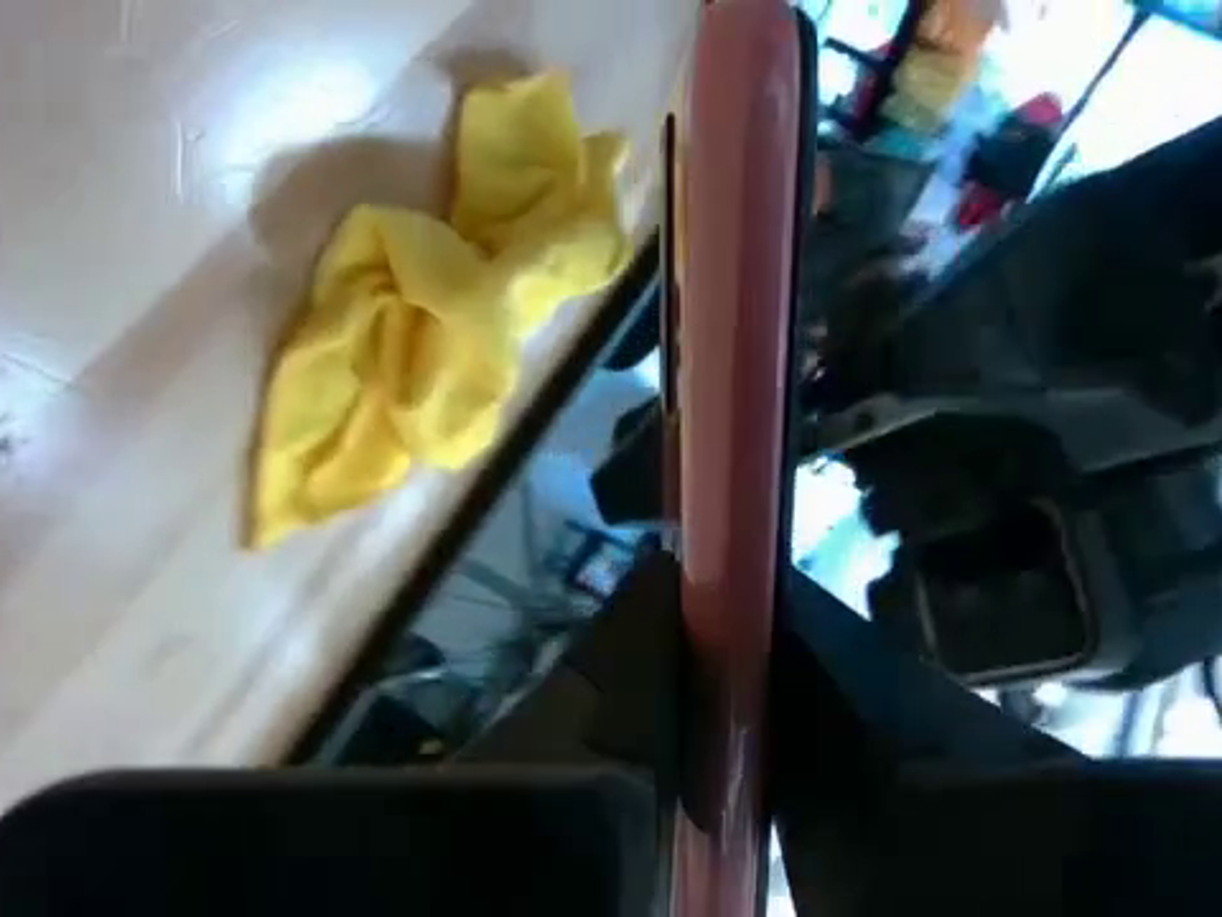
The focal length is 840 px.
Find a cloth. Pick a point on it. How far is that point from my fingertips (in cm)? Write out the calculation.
Where the fingertips would meet: pixel (731, 600), depth ≈ 10.9 cm
Cloth: pixel (436, 291), depth ≈ 29.0 cm
Forward = object depth - fingertip depth = 29.0 - 10.9 = 18.1 cm
Right of the fingertips ≈ -8.5 cm
Down from the fingertips ≈ -7.7 cm
Distance = sqrt(forward^2 + right^2 + down^2) = sqrt(18.1^2 + (-8.5)^2 + (-7.7)^2) = 21.4 cm
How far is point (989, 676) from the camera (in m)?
0.221
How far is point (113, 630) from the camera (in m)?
0.276
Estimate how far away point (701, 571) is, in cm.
7.9
